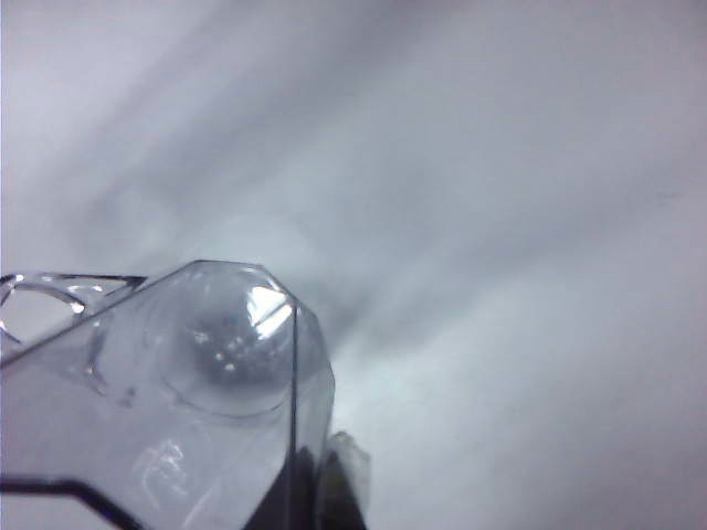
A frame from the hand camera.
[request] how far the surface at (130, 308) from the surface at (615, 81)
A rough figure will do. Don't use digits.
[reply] eighteen centimetres
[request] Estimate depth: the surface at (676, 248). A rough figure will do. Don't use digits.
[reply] seventeen centimetres
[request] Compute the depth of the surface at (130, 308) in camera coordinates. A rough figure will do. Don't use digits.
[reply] eighteen centimetres
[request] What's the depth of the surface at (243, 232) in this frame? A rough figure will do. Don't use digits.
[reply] eighteen centimetres
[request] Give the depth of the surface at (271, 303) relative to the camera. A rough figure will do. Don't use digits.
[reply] eighteen centimetres
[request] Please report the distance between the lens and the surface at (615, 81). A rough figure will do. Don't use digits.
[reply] sixteen centimetres
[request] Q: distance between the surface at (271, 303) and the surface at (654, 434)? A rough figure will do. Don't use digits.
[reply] fourteen centimetres
